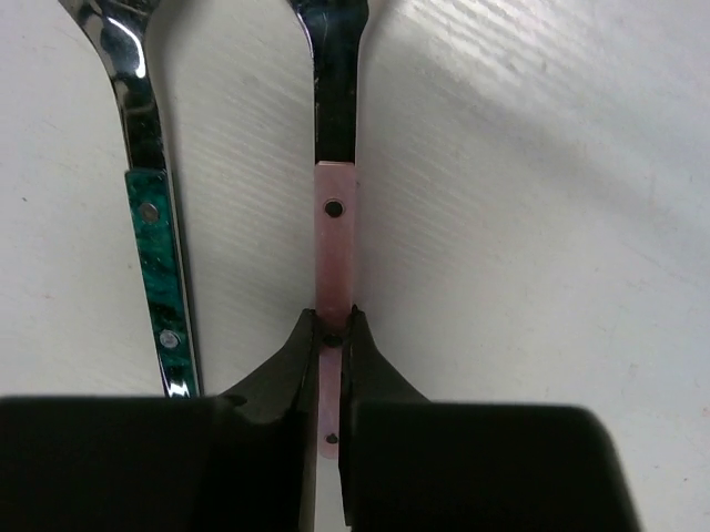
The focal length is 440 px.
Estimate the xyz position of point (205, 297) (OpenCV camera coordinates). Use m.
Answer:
(-0.052, 0.009, 0.150)

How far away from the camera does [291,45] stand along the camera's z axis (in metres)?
0.114

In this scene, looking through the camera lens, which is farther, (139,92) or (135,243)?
(135,243)

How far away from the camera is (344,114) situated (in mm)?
116

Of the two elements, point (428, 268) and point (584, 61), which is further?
point (428, 268)

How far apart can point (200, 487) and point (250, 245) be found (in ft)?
0.358

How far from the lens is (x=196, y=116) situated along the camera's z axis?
0.407 feet

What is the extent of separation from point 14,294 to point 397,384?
5.87 inches

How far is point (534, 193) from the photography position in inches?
5.01

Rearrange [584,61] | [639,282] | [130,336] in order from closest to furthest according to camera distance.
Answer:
[584,61], [639,282], [130,336]

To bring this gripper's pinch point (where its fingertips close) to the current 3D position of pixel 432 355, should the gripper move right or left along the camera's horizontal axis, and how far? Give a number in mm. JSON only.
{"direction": "right", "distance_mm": 34}

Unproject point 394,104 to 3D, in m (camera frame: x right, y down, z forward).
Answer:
(0.011, -0.046, 0.119)

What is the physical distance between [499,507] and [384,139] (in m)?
0.109

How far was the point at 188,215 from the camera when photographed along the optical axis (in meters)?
0.137

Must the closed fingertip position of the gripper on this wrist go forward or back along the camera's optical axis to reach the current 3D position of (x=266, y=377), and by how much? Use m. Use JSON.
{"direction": "back", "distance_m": 0.061}

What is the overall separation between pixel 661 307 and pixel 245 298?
139 millimetres

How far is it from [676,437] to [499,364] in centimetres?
7.8

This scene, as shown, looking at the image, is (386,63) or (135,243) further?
(135,243)

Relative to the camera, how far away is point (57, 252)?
146 millimetres

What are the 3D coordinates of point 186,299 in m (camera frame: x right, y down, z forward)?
(-0.058, 0.009, 0.148)

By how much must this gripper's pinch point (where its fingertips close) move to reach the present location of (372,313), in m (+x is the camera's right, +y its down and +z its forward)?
(0.012, -0.003, -0.001)

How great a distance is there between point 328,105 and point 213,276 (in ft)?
0.226

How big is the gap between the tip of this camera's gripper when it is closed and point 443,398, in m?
0.052

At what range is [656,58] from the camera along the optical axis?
11.0cm

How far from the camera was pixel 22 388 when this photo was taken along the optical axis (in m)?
0.175

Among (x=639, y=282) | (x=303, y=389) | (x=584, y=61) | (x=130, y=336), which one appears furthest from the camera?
(x=130, y=336)

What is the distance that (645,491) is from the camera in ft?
0.581
